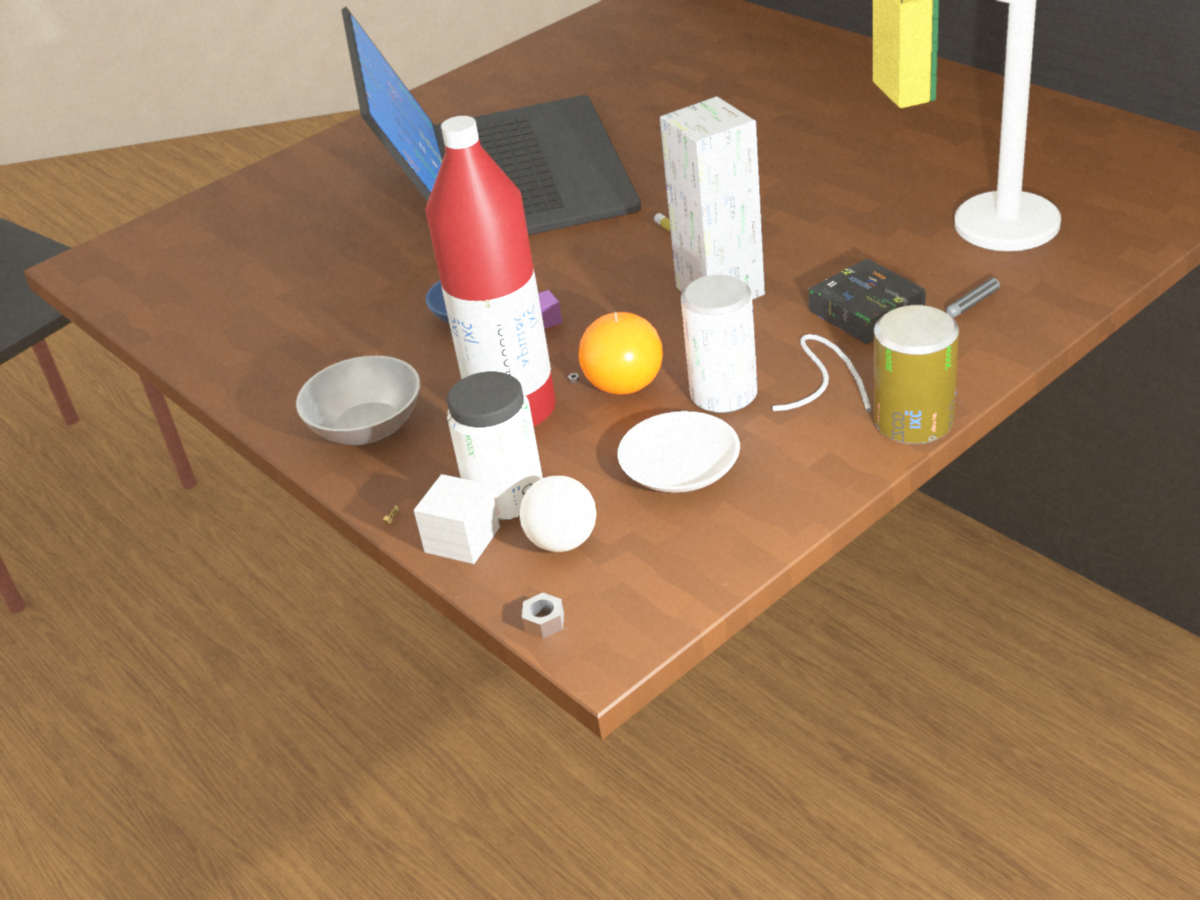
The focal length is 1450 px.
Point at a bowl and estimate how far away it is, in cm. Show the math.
Position in the image: (678, 451)
Edge pixels: (618, 452), (738, 452)
Size in pixels = 738 - 618 = 120 px
Physical size ~ 11.2 cm
Distance = focal length * physical size / size in pixels = 1450 * 11.2 / 120 = 135.3 cm
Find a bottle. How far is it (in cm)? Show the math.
Position in the image: (488, 268)
Edge pixels: (441, 280), (532, 265)
Size in pixels = sqrt((532 - 441)**2 + (280 - 265)**2) = 92 px
Physical size ~ 8.4 cm
Distance = focal length * physical size / size in pixels = 1450 * 8.4 / 92 = 132.4 cm
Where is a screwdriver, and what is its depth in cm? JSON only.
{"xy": [973, 297], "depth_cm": 149.0}
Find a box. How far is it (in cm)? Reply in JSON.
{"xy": [862, 298], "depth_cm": 148.2}
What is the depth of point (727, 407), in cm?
140.0
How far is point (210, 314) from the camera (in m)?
1.662
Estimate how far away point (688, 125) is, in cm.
144.1
